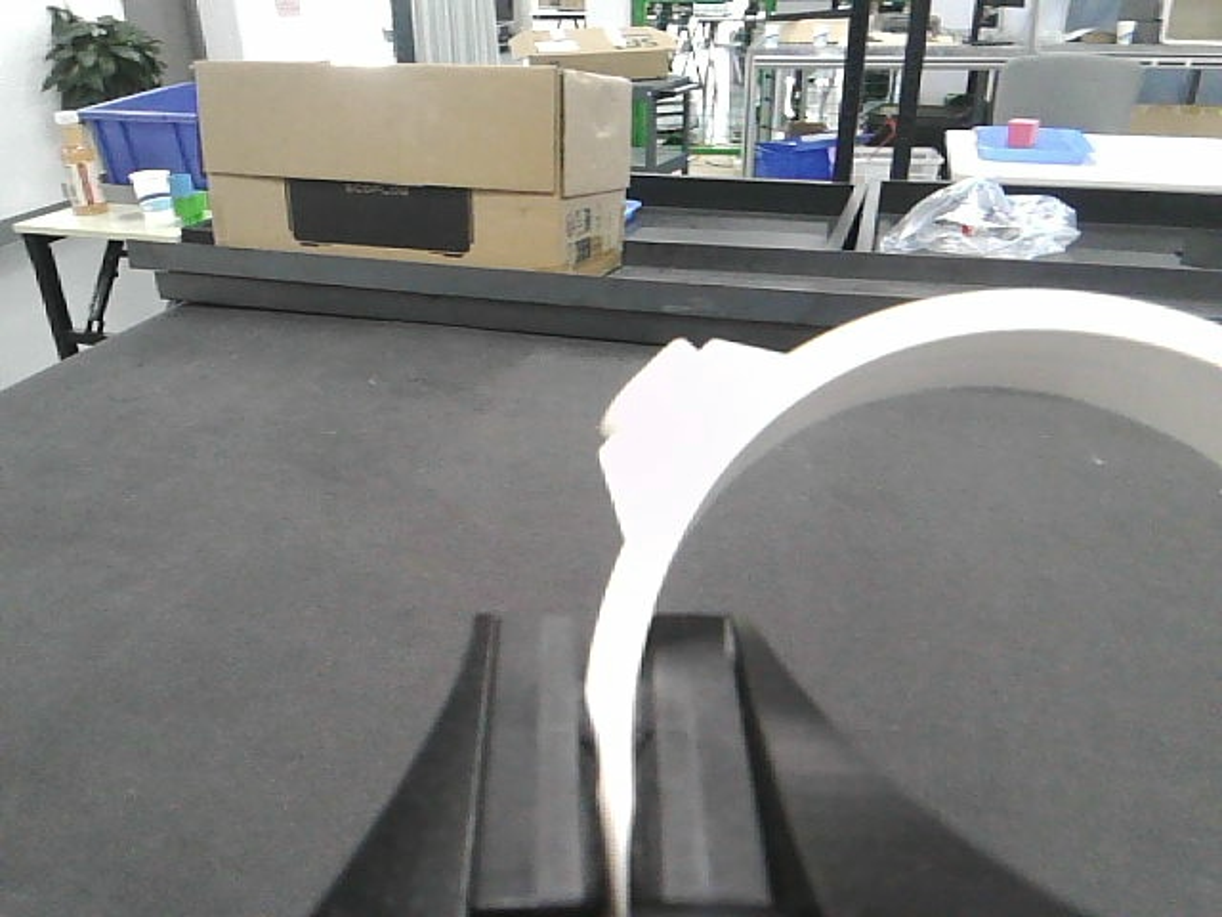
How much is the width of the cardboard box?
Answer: approx. 0.22 m
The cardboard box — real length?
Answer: approx. 0.52 m
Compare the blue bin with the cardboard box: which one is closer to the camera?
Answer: the cardboard box
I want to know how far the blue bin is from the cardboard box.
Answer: approx. 1.06 m
